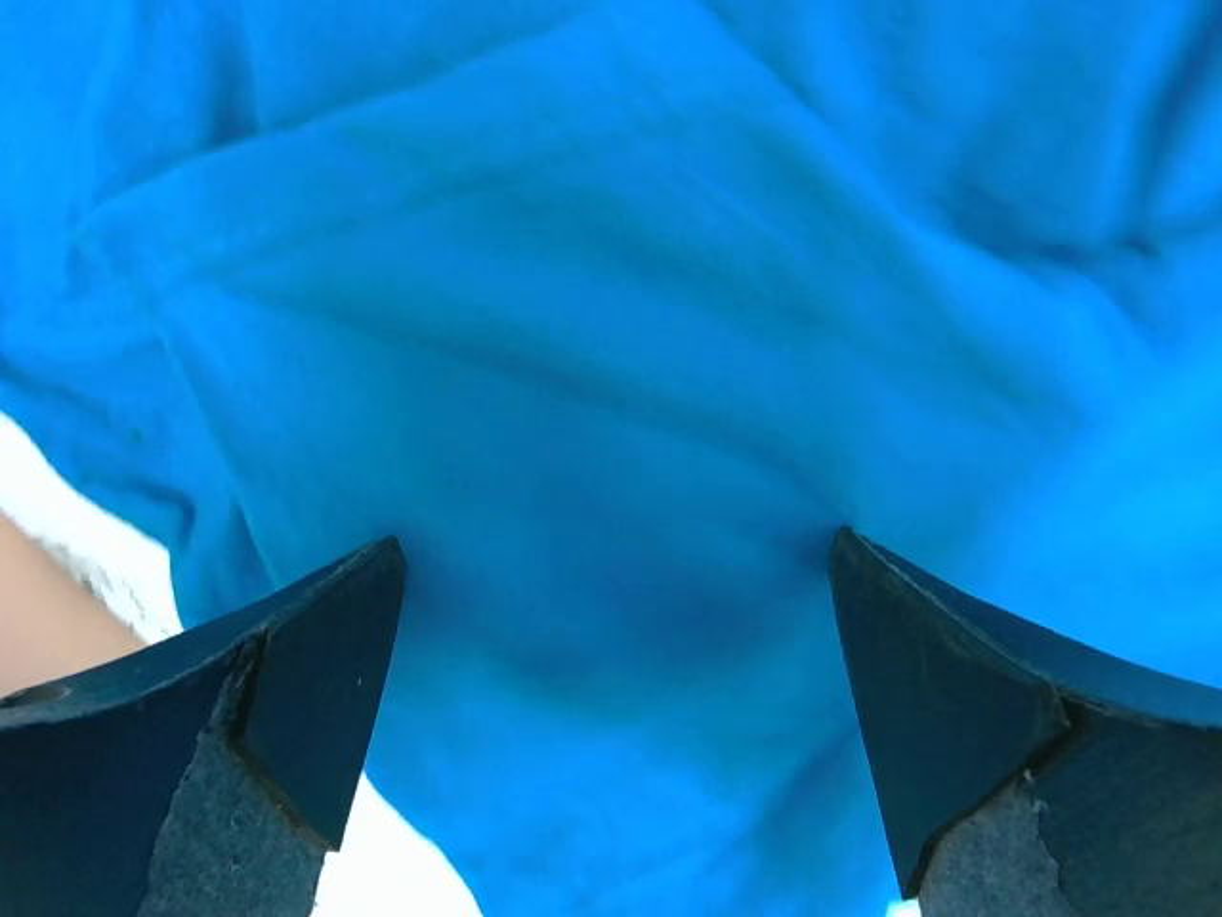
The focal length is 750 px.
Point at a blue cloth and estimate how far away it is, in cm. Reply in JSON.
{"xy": [600, 300], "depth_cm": 13.8}
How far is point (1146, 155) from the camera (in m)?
0.120
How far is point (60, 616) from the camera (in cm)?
19.3
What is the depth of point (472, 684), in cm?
16.5
